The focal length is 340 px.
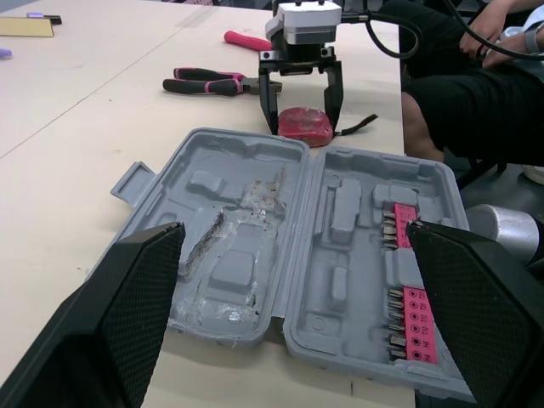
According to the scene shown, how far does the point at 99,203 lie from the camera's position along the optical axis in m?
0.283

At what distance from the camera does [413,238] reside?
0.098 metres

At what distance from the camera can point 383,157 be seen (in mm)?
299

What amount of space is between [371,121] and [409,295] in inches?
9.37

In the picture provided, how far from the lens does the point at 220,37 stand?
1.927 ft

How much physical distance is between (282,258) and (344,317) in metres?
0.054

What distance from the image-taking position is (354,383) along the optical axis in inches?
7.13

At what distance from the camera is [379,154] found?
0.303 meters

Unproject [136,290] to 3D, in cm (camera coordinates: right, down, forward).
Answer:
(-2.7, 1.7, 6.7)

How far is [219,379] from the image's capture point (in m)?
0.182

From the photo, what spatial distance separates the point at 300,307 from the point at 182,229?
0.121 metres

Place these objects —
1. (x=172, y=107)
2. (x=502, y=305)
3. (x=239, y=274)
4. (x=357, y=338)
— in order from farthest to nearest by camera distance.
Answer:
1. (x=172, y=107)
2. (x=239, y=274)
3. (x=357, y=338)
4. (x=502, y=305)

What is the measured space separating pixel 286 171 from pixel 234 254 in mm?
96

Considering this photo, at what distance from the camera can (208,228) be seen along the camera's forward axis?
24.9 cm

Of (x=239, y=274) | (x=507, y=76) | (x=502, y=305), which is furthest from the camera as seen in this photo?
(x=507, y=76)

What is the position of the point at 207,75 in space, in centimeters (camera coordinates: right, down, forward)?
(-8.3, -17.7, 45.0)

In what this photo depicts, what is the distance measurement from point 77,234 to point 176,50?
0.394 metres

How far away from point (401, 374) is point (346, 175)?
0.564 ft

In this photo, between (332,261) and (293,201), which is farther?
(293,201)

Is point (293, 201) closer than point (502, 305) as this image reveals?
No

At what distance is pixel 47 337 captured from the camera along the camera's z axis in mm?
56

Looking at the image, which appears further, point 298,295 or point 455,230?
point 298,295

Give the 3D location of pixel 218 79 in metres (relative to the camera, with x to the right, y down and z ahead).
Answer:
(-0.068, -0.171, 0.450)
